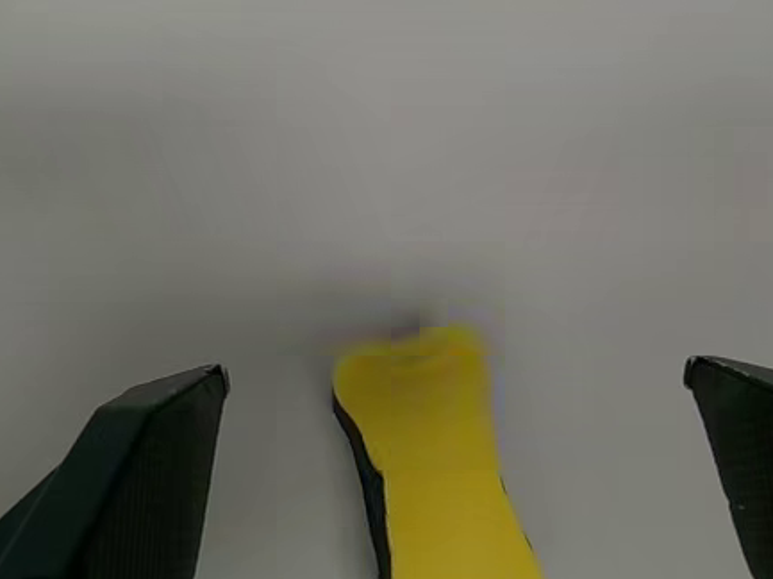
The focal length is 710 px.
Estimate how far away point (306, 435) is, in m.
0.175
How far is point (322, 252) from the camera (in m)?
0.186
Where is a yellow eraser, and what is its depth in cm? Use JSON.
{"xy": [436, 497], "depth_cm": 16.0}
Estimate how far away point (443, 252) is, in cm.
19.1
